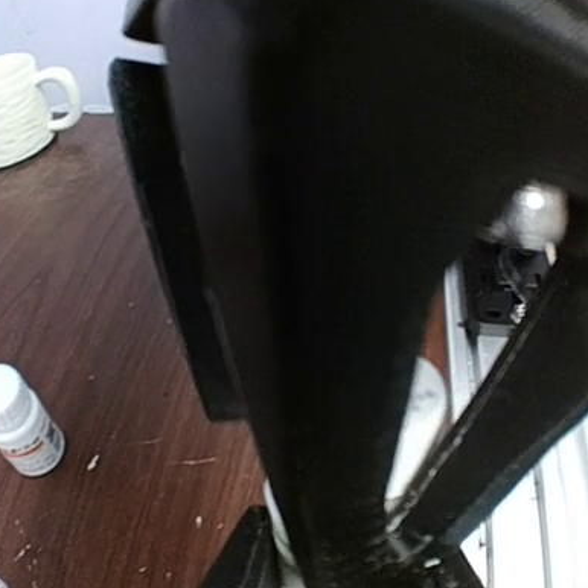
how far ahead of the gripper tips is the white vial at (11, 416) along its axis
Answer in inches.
About 3.2 in
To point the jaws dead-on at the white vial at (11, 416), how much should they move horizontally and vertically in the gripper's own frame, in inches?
Left by 5.7 in; down by 2.1 in
